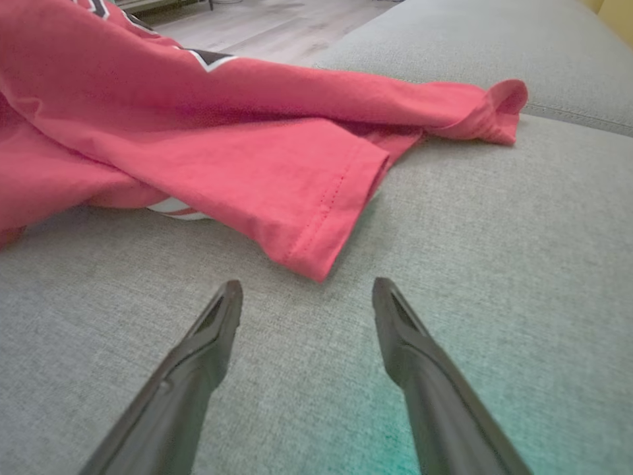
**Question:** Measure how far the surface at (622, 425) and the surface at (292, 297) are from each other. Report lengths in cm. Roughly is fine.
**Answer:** 12 cm

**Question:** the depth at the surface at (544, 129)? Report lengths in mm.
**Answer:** 260 mm

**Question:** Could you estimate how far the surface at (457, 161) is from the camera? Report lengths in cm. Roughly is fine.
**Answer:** 20 cm

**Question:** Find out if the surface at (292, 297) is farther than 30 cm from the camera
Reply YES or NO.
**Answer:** NO

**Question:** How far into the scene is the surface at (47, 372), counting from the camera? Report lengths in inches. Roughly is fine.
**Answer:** 4 in

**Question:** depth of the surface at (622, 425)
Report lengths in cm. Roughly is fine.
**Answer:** 10 cm

